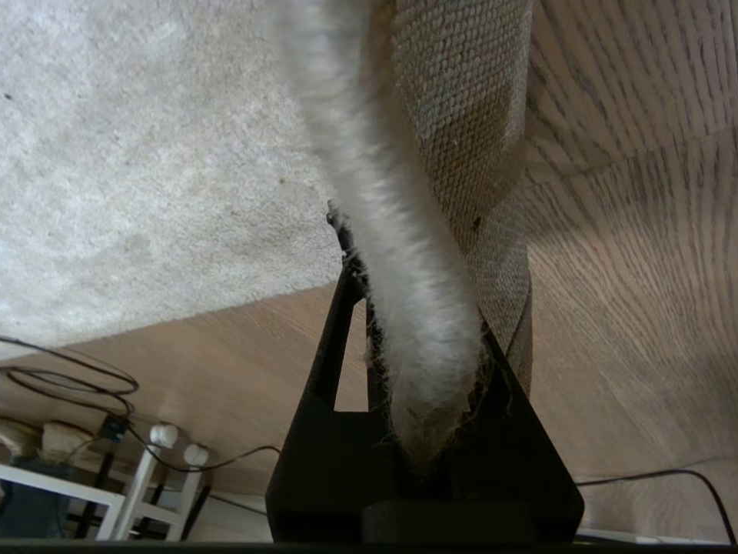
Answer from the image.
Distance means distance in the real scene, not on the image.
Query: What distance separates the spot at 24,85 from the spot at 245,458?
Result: roughly 101.1 cm
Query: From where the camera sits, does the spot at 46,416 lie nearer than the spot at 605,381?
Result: No.
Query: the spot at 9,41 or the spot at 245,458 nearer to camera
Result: The spot at 9,41, it seems.
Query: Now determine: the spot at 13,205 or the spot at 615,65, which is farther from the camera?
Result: It would be the spot at 13,205.
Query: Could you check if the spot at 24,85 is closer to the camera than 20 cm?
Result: No.
